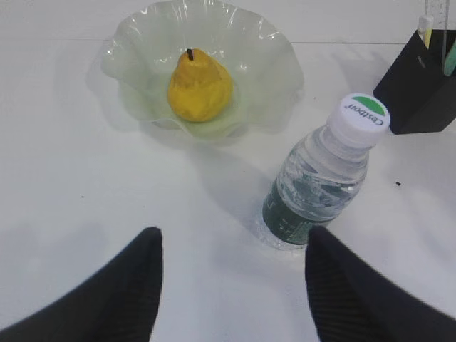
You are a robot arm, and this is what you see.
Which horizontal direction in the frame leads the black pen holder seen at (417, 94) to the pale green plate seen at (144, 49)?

Left

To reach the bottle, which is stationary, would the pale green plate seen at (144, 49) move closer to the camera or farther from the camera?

Closer

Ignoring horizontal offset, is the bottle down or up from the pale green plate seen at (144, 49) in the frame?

Down

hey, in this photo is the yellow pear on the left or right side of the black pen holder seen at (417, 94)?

Left

